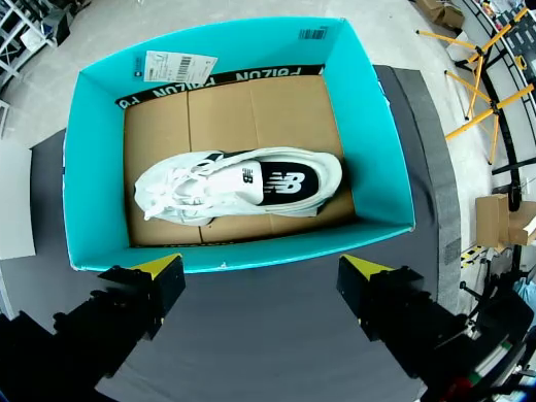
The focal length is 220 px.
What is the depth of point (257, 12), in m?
1.345
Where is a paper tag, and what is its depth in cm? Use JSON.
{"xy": [165, 67], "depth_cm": 27.7}
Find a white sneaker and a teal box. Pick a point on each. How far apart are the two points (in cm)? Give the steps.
White sneaker: pixel (190, 188), depth ≈ 25.7 cm
Teal box: pixel (112, 86), depth ≈ 27.8 cm
Difference in the image plane ≈ 23.5 cm
Depth difference = 27.8 - 25.7 = 2.1 cm
Distance = √(difference in the image plane² + depth difference²) = √(23.5² + 2.1²) = 23.6 cm
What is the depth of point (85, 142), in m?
0.236
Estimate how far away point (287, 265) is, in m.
0.327
